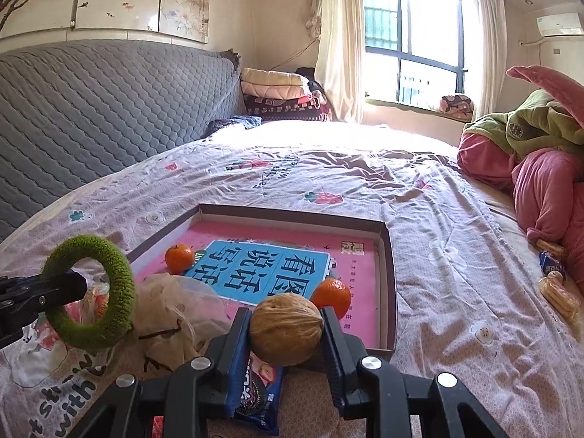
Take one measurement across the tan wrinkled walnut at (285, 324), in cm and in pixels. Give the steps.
Actual size ~ 3.1 cm
Edge pixels: (282, 293), (290, 365)
Size in the image = sqrt((290 - 282)**2 + (365 - 293)**2) = 72 px
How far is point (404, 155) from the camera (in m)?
0.780
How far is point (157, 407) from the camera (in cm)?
5.9
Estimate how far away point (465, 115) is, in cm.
203.6
